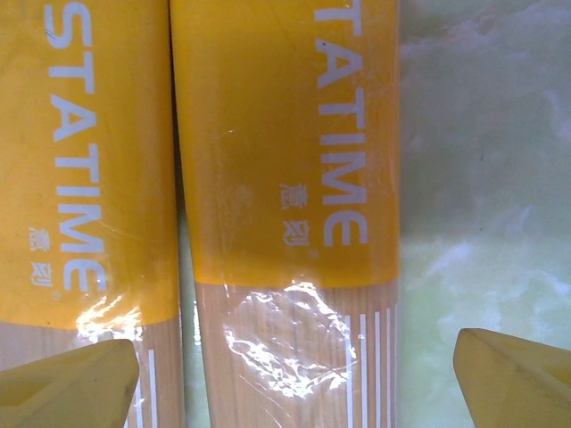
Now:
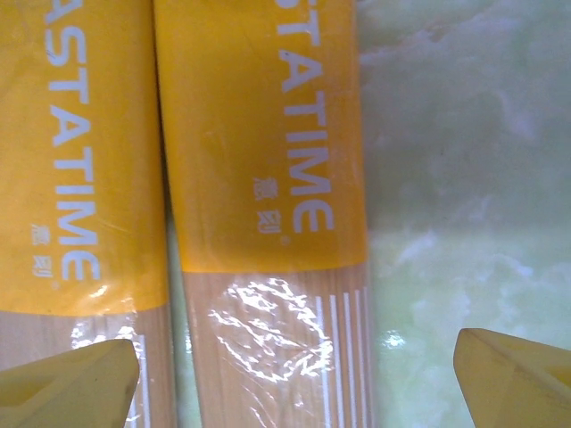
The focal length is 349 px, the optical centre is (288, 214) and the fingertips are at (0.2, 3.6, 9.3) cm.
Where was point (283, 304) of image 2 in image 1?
[307, 321]
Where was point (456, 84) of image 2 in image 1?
[502, 83]
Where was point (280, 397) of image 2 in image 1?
[300, 419]
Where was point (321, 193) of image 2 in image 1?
[356, 204]
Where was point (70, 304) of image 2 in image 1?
[72, 316]
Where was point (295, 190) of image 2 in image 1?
[327, 199]
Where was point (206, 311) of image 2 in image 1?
[221, 325]
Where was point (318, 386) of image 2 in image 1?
[342, 410]
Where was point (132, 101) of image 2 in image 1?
[144, 91]
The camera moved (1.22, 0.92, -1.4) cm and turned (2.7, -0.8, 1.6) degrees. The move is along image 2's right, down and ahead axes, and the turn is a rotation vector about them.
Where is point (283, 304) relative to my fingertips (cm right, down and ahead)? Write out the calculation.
In image 1: (307, 321)
Lens distortion: small
Without the rotation = (307, 321) rotated by (-2.7, 0.8, -1.6) degrees = (315, 339)
Disparity in y = 339 - 304 = 35 px
Pixels from centre = 339 - 214 = 125 px
Depth = (focal length × move down - pixels from centre × move ahead) / disparity = (349 × 0.92 - 125 × (-1.4)) / 35 = (321.08 - (-175)) / 35 = 496.08 / 35 = 14.2 cm
Right of the camera = (x - centre x) × depth / focal length = (283 - 288) × 14.2 / 349 = -0.2 cm
Down from the camera = (y - centre y) × depth / focal length = (304 - 214) × 14.2 / 349 = 3.7 cm
From the fingertips = (right, down, depth) - fingertips = (-0.2, 3.7, 14.2) - (0.2, 3.6, 9.3) = (-0.4, 0.1, 4.9) cm
Between the fingers? no
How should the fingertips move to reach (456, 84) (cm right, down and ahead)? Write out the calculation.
In image 1: (502, 83)
Lens distortion: small
Without the rotation = (502, 83) rotated by (-2.7, 0.8, -1.6) degrees = (502, 95)
Disparity in x = 502 - 456 = 46 px
Pixels from centre = 502 - 288 = 214 px
Depth = (focal length × move right - pixels from centre × move ahead) / disparity = (349 × 1.22 - 214 × (-1.4)) / 46 = (425.78 - (-299.6)) / 46 = 725.38 / 46 = 15.8 cm
Right of the camera = (x - centre x) × depth / focal length = (456 - 288) × 15.8 / 349 = 7.6 cm
Down from the camera = (y - centre y) × depth / focal length = (84 - 214) × 15.8 / 349 = -5.9 cm
From the fingertips = (right, down, depth) - fingertips = (7.6, -5.9, 15.8) - (0.2, 3.6, 9.3) = (7.4, -9.5, 6.5) cm
Between the fingers? no
